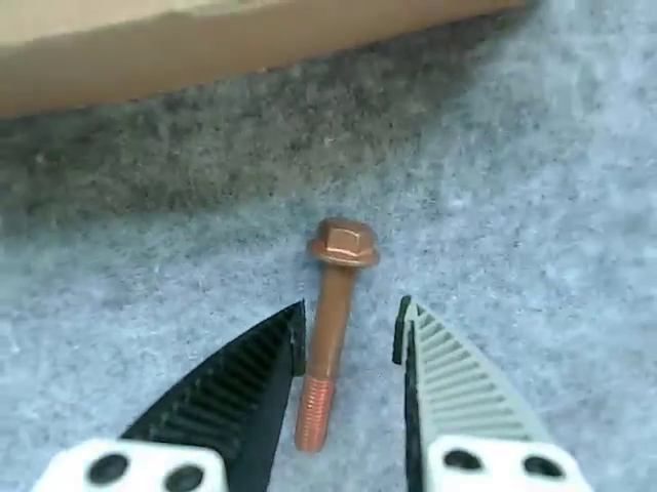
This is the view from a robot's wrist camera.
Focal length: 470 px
Q1. Give me the direct distance from the copper bolt near x=342, y=244 to the point at x=127, y=326. I need it in cm. A rough figure will do. Say it as you would aloud.
A1. Seven centimetres.

Q2. What is the distance between the point at x=383, y=77 and the point at x=645, y=48, measured point to point in cm? A rough figure will do. Say it as you would aloud.
A2. Seven centimetres.

Q3. How far apart, point to point, are the point at x=576, y=140 and the point at x=156, y=87 in cm? A rough figure will do. Say it as you would aloud.
A3. Eleven centimetres.

Q4. How far away does the copper bolt near x=342, y=244 sit from the point where this was shot in cm? A rough figure will do. Say it as you would aloud.
A4. Twelve centimetres.

Q5. Can you estimate how far the point at x=230, y=465 is from the point at x=195, y=82 in cm? A rough figure will do. Say it as you would aloud.
A5. Nine centimetres.

Q6. Looking at this photo, what's the depth of the point at x=195, y=82 in cm? A rough figure will do. Say it as you would aloud.
A6. Eleven centimetres.

Q7. If I'm looking through this camera, how far away is the point at x=230, y=465 in cm? A rough figure will do. Say it as you would aloud.
A7. Eight centimetres.

Q8. Is the point at x=156, y=87 or is the point at x=127, y=326 the farther one from the camera?
A8. The point at x=127, y=326.

